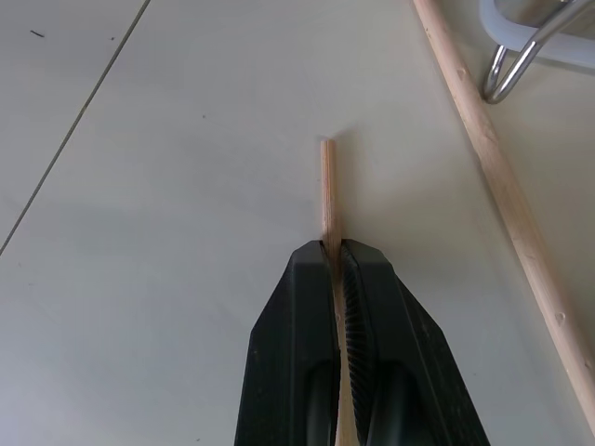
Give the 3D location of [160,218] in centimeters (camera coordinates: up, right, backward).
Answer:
(0.2, -3.9, -10.6)

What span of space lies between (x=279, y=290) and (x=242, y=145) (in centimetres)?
4.6

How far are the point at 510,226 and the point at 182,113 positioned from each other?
0.097 m

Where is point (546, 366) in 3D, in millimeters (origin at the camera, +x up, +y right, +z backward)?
(-37, 66, -95)

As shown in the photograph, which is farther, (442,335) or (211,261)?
(211,261)

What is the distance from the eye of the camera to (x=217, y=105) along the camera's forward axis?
10.6cm

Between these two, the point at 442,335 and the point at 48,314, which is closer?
the point at 442,335

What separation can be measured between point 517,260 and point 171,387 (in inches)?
4.01

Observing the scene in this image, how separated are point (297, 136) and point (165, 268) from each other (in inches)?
2.10

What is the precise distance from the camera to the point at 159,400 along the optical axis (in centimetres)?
10.5

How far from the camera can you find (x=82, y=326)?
10.8 cm

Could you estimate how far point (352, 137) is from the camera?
0.102 meters

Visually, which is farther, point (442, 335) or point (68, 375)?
point (68, 375)

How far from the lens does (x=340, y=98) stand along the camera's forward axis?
104 mm

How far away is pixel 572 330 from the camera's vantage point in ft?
0.307

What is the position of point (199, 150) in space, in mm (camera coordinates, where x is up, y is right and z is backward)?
(22, -27, -106)

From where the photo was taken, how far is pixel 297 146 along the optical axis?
0.340 feet

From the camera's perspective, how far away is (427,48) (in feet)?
0.337

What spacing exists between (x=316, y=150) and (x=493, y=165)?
4.8cm

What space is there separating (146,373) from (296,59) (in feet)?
0.329

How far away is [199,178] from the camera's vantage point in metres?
0.105
